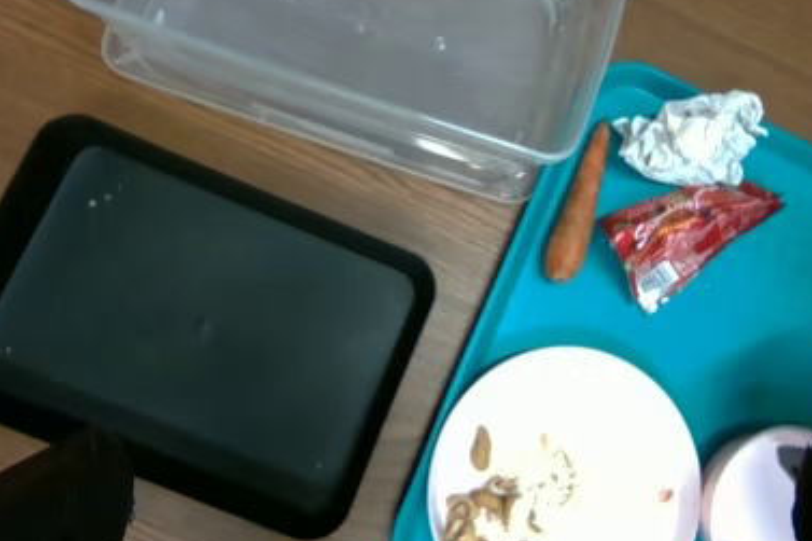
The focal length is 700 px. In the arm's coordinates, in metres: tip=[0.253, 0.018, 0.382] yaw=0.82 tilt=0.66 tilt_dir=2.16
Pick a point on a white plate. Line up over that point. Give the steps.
White plate: pixel (571, 393)
Spot straight below the gripper: (359, 374)
Error right in the picture: about 0.145 m
Error up in the picture: about -0.011 m
Picture right, in the arm's axes = (cos(yaw), sin(yaw)) = (cos(0.82), sin(0.82)) = (0.682, 0.731)
Picture up, in the arm's axes = (-sin(yaw), cos(yaw)) = (-0.731, 0.682)
Move = error right * picture right + error up * picture up = 0.145 * (0.682, 0.731) + (-0.011) * (-0.731, 0.682) = (0.107, 0.098) m
Goal = tip + move = (0.253, 0.018) + (0.107, 0.098) = (0.360, 0.116) m
Distance to move = sqrt(0.107^2 + 0.098^2) = 0.145 m
Already lined up (within 0.02 m)? 0.145 >= 0.02, so no
